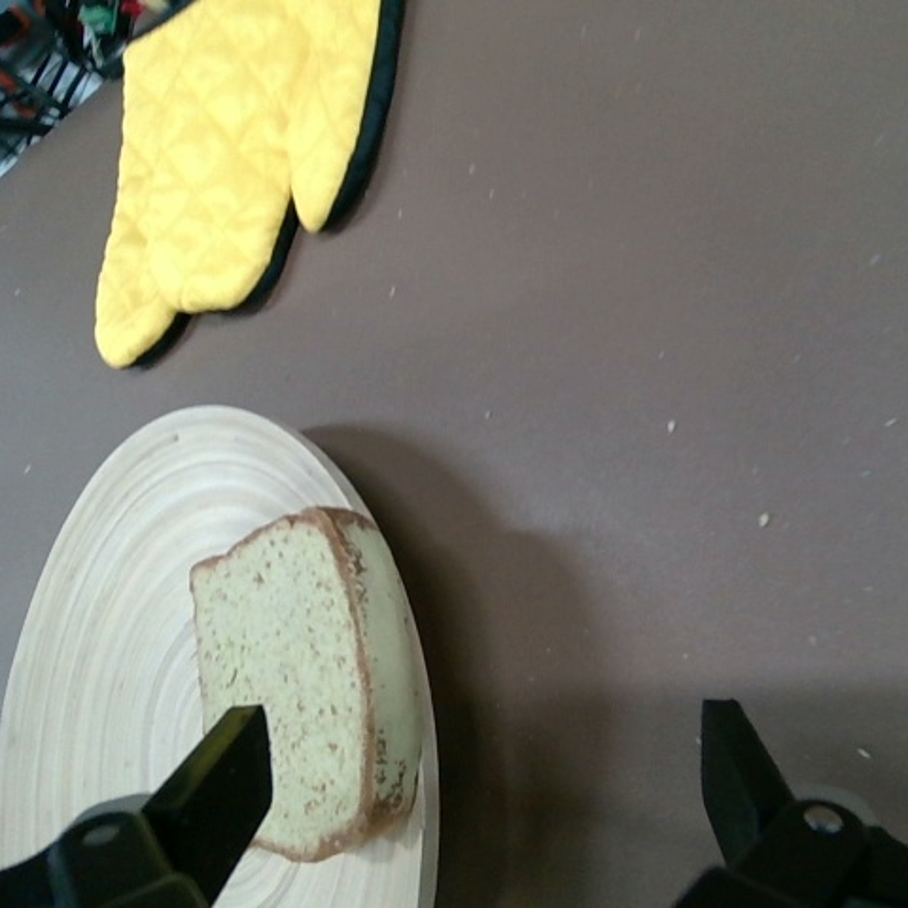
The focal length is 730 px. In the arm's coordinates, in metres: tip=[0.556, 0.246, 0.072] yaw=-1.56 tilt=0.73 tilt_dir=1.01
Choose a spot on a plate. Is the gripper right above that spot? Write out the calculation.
Plate: at (103, 704)
Spot straight below the gripper: (648, 699)
Offset right in the image ≈ -0.291 m
Offset up in the image ≈ -0.009 m
Image right, in the arm's axes = (cos(yaw), sin(yaw)) = (cos(-1.56), sin(-1.56)) = (0.011, -1.000)
Image up, in the arm's axes = (-sin(yaw), cos(yaw)) = (1.000, 0.011)
Move = offset right * image right + offset up * image up = -0.291 * (0.011, -1.000) + (-0.009) * (1.000, 0.011) = (-0.012, 0.291) m
Goal = tip + move = (0.556, 0.246) + (-0.012, 0.291) = (0.544, 0.537) m
Distance to move = sqrt((-0.012)^2 + 0.291^2) = 0.291 m
Lined up (within 0.02 m)? 0.291 >= 0.02, so no
